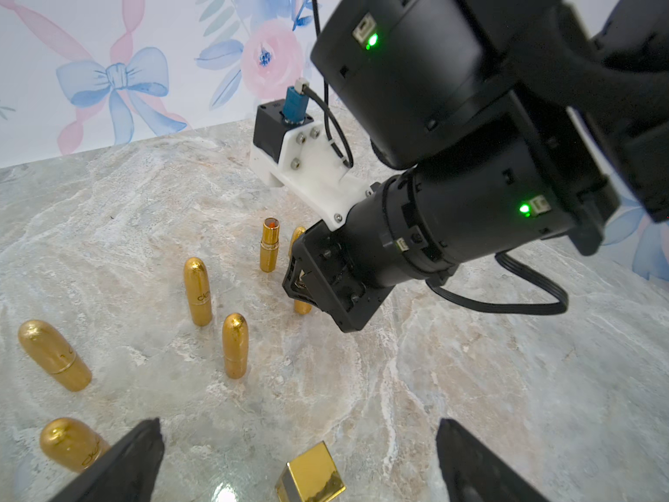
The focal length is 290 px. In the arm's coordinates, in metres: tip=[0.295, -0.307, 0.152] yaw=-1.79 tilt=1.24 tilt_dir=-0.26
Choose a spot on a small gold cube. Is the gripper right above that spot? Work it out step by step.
Small gold cube: at (311, 477)
Going straight down, the gripper lands at: (272, 501)
Offset right in the picture ≈ 0.014 m
Offset up in the picture ≈ 0.000 m
Picture right, in the arm's axes = (cos(yaw), sin(yaw)) = (cos(-1.79), sin(-1.79)) = (-0.217, -0.976)
Picture up, in the arm's axes = (-sin(yaw), cos(yaw)) = (0.976, -0.217)
Move = offset right × picture right + offset up × picture up = 0.014 × (-0.217, -0.976) + 0.000 × (0.976, -0.217) = (-0.003, -0.014) m
New position = tip + move = (0.295, -0.307) + (-0.003, -0.014) = (0.292, -0.321) m
Distance to move = √((-0.003)² + (-0.014)²) = 0.014 m
Lined up (within 0.02 m)? 0.014 < 0.02, so yes
